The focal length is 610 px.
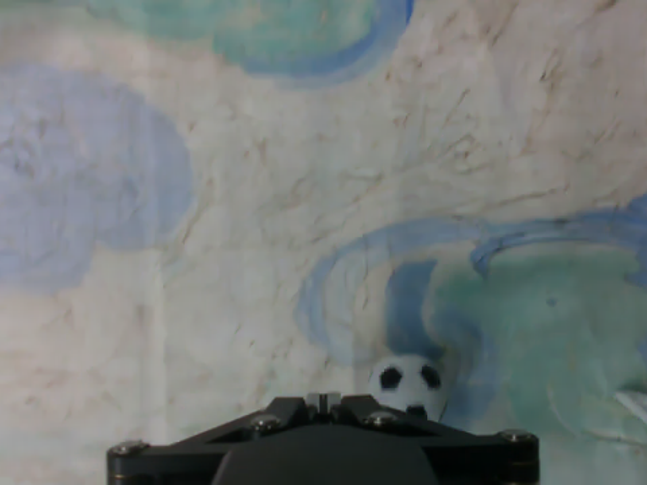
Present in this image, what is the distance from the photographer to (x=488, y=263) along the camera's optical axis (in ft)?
0.91

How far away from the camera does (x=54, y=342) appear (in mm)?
282

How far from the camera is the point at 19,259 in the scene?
0.28 m

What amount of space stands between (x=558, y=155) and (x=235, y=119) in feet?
0.47

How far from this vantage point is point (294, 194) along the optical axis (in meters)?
0.27

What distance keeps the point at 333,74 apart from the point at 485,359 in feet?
0.48

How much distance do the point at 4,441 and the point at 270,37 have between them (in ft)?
0.73

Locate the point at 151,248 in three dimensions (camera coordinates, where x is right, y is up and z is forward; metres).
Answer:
(-0.078, -0.003, 0.277)

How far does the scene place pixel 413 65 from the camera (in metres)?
0.27

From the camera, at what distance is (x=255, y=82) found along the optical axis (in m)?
0.27

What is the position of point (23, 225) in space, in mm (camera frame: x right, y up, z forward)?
(-134, 8, 275)

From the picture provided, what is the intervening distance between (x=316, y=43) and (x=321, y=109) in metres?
0.03

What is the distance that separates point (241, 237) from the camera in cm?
27.6

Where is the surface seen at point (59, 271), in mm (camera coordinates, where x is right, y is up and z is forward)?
(-119, -13, 278)

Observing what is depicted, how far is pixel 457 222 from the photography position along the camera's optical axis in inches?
10.81

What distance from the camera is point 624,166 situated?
27.0cm

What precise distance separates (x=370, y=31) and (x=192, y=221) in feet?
0.38

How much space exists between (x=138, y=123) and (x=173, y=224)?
47 mm
